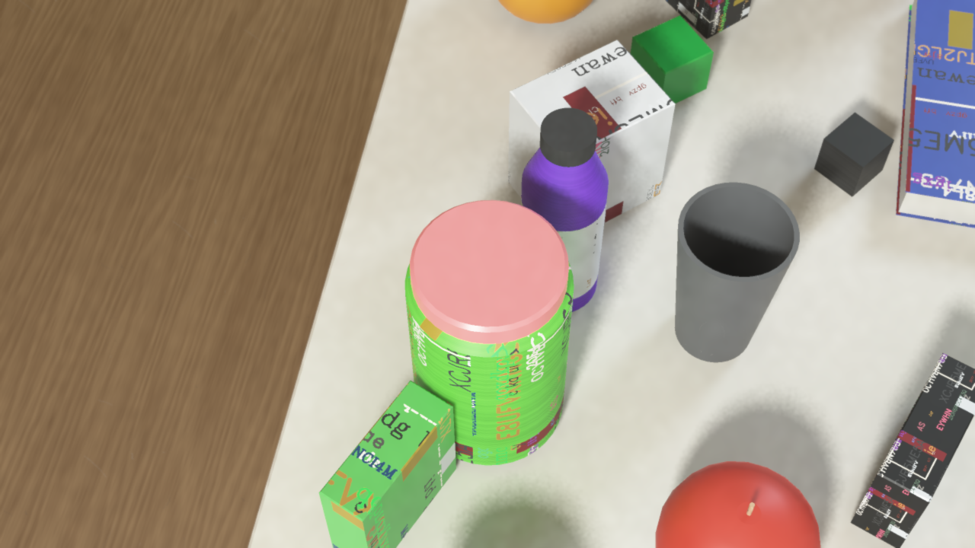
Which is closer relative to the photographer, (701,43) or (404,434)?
(404,434)

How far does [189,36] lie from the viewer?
6.396ft

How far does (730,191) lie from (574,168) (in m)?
0.093

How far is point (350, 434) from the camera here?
792mm

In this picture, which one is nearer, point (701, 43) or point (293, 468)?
point (293, 468)

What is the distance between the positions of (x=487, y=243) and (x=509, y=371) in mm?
65

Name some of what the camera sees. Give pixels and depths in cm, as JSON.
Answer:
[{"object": "box", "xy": [919, 454], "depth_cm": 71.2}]

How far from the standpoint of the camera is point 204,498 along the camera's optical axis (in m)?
1.564

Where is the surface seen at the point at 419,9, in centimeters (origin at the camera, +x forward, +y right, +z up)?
(97.3, -4.8, 18.7)

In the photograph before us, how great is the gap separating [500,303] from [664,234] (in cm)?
23.2

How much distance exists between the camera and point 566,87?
815 millimetres

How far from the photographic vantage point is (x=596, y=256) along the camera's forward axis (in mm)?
803

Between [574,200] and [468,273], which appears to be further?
[574,200]

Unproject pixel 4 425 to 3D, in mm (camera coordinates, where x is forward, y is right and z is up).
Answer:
(1615, -566, -178)

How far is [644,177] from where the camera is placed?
855 mm

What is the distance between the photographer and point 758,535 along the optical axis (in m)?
0.676

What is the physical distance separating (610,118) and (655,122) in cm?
2.9

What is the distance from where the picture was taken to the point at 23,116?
187.1cm
